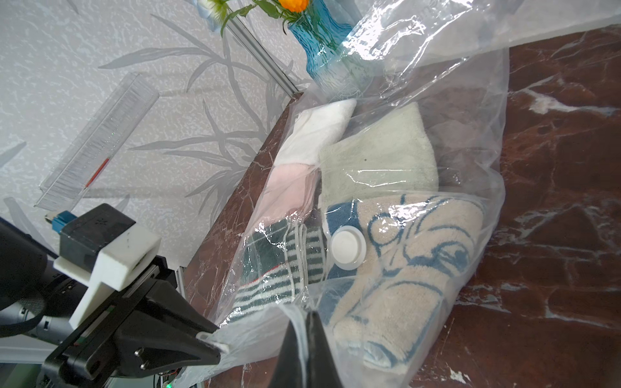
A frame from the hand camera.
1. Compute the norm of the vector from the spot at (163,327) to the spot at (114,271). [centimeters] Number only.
6.4
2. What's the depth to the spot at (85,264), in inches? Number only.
5.9
